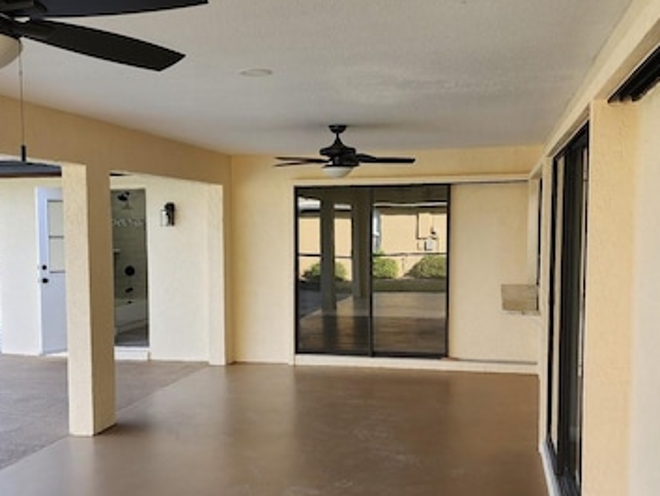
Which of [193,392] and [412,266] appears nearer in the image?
[193,392]

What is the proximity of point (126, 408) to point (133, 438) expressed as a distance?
3.39ft

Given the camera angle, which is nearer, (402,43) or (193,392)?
(402,43)

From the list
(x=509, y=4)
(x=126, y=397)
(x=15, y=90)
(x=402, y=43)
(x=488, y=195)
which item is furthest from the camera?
(x=488, y=195)

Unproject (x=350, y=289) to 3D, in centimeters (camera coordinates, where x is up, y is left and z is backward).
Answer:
(-53, -25, -921)

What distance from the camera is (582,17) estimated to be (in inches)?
122

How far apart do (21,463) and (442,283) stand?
17.7 ft

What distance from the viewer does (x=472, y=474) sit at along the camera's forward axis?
16.4 feet

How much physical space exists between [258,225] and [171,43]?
5.87 meters

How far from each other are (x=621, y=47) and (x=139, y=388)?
6.23 meters

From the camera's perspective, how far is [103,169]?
19.4 ft

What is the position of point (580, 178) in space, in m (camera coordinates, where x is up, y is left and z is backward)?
(0.40, -1.48, -4.41)

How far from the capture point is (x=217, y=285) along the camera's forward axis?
889 cm

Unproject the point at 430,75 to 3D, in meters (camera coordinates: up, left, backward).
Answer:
(0.98, -0.57, -4.27)

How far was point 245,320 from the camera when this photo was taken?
9239mm

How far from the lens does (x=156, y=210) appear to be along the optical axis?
30.2ft

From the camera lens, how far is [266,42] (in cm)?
341

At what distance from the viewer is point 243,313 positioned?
9243 millimetres

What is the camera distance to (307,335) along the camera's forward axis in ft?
30.5

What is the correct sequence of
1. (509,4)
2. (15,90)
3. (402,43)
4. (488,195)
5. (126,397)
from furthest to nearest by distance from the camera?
(488,195) > (126,397) > (15,90) > (402,43) > (509,4)

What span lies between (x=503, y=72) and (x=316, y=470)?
2.89 m

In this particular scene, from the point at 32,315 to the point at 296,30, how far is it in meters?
7.53

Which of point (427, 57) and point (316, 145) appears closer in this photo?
point (427, 57)
